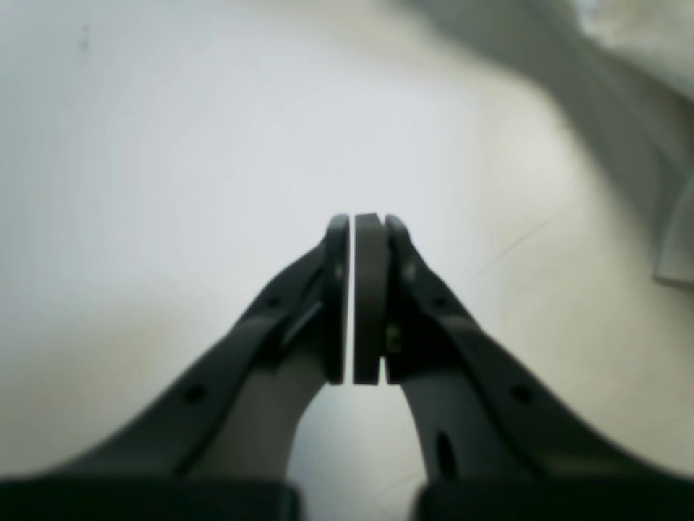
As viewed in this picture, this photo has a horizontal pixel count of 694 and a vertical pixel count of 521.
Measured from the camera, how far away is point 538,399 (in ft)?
0.197

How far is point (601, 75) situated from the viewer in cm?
14.7

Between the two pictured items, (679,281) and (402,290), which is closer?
(402,290)

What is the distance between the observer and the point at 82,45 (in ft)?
0.656

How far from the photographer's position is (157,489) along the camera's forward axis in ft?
0.133

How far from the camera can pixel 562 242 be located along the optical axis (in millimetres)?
151

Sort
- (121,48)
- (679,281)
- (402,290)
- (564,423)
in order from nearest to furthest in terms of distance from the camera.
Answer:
(564,423), (402,290), (679,281), (121,48)

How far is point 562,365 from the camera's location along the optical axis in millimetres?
151

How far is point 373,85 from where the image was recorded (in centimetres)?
16.8

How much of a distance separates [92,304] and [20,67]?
0.424 feet

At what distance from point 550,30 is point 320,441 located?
0.642ft

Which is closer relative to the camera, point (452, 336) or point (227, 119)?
point (452, 336)

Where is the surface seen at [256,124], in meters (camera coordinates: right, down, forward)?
(-0.040, -0.061, 0.180)

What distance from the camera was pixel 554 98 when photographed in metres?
0.153

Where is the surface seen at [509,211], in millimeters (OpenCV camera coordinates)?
(66, -20, 156)

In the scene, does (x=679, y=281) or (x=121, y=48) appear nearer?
(x=679, y=281)

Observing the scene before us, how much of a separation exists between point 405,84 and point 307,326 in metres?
0.125

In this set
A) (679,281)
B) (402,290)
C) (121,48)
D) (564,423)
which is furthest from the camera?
(121,48)

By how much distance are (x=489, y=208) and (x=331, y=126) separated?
76 millimetres

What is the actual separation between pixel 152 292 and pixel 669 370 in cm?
22.2

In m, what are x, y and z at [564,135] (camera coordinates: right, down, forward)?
(0.086, -0.049, 0.152)

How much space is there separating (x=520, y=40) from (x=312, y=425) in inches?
7.21

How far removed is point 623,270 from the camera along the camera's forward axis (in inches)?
5.78
